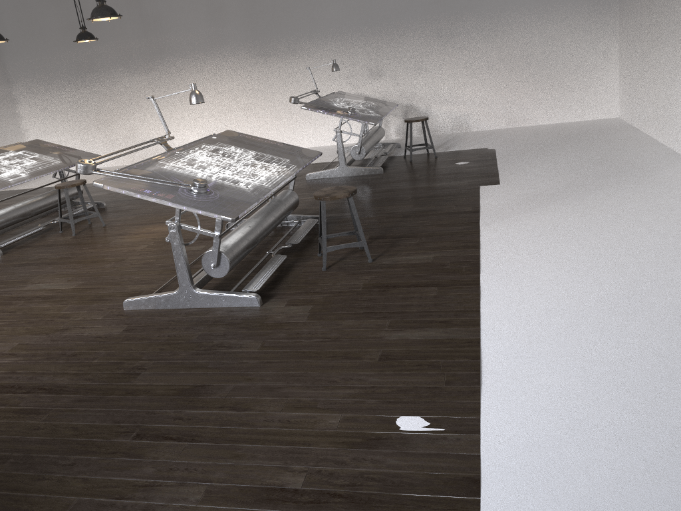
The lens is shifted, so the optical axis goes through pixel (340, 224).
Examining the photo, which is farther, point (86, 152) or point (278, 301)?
point (86, 152)

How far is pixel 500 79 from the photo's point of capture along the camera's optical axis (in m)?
8.98

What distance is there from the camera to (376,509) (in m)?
1.95

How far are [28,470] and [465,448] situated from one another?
1.76 metres

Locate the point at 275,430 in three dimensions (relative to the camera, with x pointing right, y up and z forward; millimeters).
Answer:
(-268, -852, 2435)

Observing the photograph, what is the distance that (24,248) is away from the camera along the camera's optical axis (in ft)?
19.3

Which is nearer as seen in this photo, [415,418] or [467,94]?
[415,418]

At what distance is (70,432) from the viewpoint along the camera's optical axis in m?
2.62

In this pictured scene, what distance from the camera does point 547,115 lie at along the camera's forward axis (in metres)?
8.99

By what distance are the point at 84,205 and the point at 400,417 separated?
17.0ft

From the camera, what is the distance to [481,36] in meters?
8.85

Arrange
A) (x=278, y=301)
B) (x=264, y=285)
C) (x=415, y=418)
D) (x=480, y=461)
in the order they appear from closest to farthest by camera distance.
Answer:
1. (x=480, y=461)
2. (x=415, y=418)
3. (x=278, y=301)
4. (x=264, y=285)

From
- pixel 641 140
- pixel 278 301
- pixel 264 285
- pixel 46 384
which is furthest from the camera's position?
pixel 641 140

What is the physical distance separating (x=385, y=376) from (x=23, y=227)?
5.67 meters

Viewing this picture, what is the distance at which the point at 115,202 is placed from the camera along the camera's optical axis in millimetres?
7541

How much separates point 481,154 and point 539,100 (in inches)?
85.7

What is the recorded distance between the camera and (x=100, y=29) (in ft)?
33.3

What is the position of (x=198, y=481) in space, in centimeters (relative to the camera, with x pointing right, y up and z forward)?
(-53, -96, 220)

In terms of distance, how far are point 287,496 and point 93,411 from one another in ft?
3.96

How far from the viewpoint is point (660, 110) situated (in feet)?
21.9

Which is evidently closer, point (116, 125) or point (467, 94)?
point (467, 94)

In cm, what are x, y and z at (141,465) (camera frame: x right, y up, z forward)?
(-79, -95, 233)

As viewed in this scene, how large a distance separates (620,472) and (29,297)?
13.6 ft
